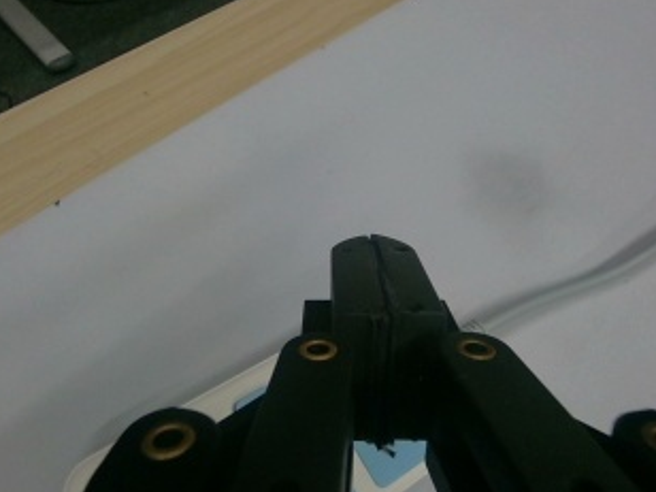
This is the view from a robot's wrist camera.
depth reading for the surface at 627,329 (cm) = 25.1
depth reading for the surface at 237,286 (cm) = 24.0
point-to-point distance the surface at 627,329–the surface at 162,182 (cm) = 27.0
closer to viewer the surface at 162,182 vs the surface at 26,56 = surface at 162,182
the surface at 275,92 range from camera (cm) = 30.1
